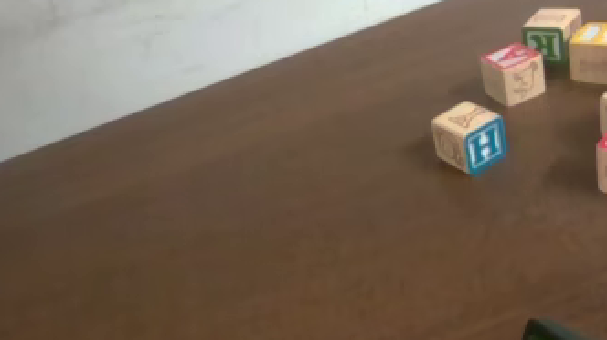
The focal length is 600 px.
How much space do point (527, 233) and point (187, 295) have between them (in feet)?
0.650

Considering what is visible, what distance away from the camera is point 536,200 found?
0.353m

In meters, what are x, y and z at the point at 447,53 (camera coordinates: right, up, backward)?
(0.121, 0.100, -0.524)

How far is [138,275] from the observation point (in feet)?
1.292

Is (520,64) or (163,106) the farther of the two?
(163,106)

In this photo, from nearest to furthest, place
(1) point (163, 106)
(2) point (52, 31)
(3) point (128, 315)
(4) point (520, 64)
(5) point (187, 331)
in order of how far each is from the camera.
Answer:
(5) point (187, 331) < (3) point (128, 315) < (4) point (520, 64) < (2) point (52, 31) < (1) point (163, 106)

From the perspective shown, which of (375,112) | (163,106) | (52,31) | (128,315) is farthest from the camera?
(163,106)

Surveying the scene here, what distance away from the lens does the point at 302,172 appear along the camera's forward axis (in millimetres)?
440

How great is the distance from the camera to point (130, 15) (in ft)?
1.857

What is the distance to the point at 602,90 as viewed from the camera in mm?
420

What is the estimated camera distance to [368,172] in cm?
41.7

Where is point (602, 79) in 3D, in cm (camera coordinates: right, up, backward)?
(20.0, 6.2, -42.3)

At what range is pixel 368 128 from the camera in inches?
18.14

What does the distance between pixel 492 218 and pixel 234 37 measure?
1.133ft

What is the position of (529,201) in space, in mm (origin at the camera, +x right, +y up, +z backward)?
(126, -18, -353)

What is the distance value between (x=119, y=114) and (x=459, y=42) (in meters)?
0.346

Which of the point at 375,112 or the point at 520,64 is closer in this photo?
the point at 520,64

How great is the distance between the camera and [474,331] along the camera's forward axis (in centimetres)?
29.3

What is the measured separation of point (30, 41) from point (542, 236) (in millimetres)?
486

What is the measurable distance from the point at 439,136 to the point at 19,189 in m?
0.399

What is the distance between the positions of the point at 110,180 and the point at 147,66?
143 millimetres

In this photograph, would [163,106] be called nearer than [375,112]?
No

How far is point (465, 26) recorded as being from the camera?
55.6 cm
